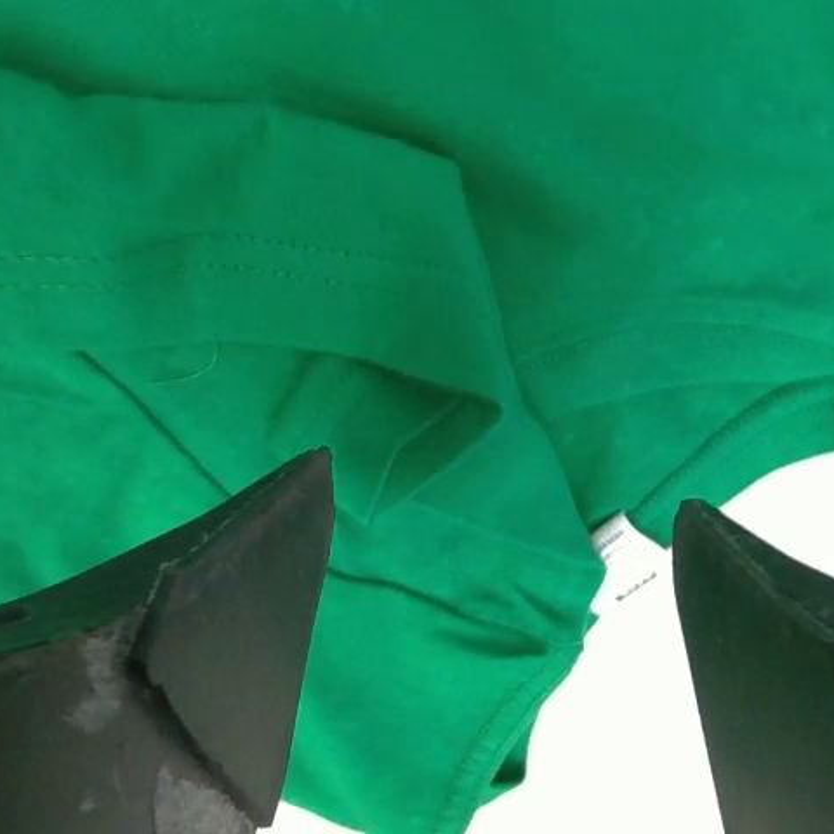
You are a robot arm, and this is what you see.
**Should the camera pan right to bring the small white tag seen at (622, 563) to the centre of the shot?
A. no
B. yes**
B

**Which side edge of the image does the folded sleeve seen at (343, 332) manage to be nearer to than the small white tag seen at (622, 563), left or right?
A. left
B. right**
A

